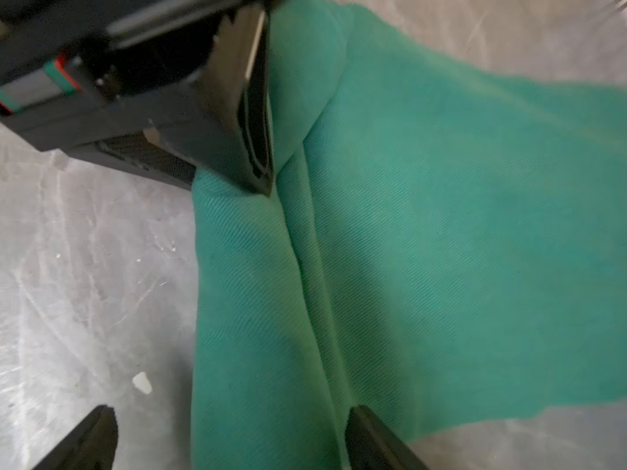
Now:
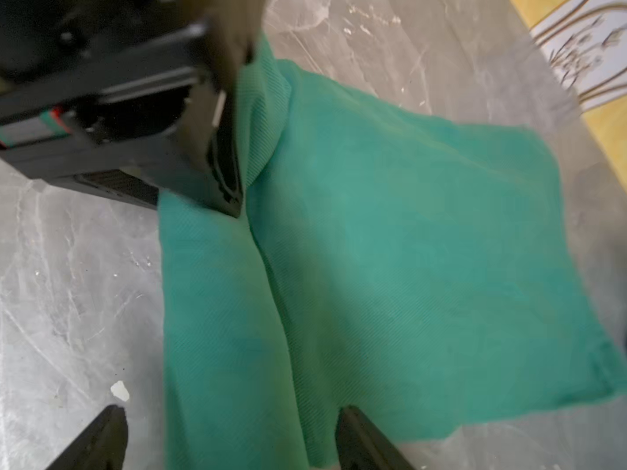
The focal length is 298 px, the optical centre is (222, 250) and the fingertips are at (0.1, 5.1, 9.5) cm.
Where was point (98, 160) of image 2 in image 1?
[113, 121]
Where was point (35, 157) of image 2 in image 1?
[44, 122]
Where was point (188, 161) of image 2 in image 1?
[215, 119]
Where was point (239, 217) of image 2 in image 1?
[270, 197]
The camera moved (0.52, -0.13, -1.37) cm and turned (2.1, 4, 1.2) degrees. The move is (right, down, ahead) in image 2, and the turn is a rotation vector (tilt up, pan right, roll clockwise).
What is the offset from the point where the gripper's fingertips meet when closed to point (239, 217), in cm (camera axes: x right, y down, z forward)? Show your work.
Same point in image 1: (270, 197)
Lens distortion: small
Corrected for the turn = (270, 197) rotated by (-2.1, -4, -1.2) degrees = (248, 208)
Parallax in x = 248 - 239 = 9 px, too small to triangulate
Estimated depth ≈ 14.8 cm
Right of the camera = (x - centre x) * depth / focal length = (239 - 222) * 14.8 / 298 = 0.8 cm
Down from the camera = (y - centre y) * depth / focal length = (217 - 250) * 14.8 / 298 = -1.6 cm
From the fingertips = (right, down, depth) - fingertips = (0.8, -1.6, 14.8) - (0.1, 5.1, 9.5) = (0.7, -6.7, 5.3) cm
Between the fingers? no
